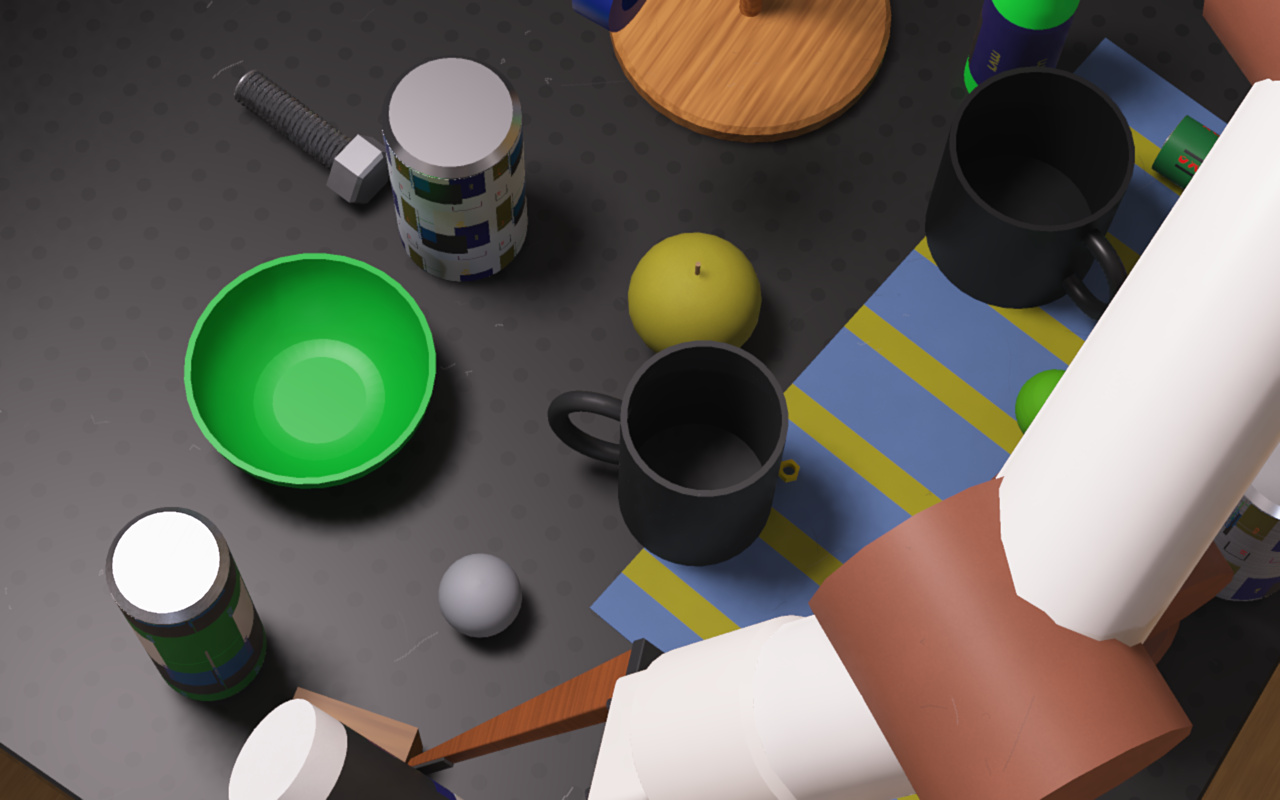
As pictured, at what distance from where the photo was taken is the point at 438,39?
1262mm

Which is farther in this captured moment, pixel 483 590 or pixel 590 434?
pixel 590 434

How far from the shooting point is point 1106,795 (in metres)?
1.115

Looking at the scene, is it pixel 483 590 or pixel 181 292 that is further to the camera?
pixel 181 292

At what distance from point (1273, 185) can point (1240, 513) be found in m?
0.441

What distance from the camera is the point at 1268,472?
3.433 ft

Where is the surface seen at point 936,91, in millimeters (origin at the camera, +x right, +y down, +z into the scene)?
(158, -164, 1256)

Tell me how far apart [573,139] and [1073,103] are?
0.851ft

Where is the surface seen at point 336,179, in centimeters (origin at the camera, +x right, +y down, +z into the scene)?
(-15.5, -11.2, 120.5)

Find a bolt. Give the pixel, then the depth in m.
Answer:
(318, 139), 1.213 m

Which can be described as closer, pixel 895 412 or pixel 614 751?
pixel 614 751

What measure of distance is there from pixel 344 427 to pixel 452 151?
16.0 centimetres

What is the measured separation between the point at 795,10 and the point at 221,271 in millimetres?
333

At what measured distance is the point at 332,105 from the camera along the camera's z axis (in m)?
1.246

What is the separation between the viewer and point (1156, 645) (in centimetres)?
110.6

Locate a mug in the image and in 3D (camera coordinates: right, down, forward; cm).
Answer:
(1034, 176), at (20.6, -11.7, 123.3)

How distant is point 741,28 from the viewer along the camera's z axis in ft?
4.109

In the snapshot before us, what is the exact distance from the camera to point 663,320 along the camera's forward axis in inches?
45.18

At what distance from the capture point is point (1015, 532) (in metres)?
0.669
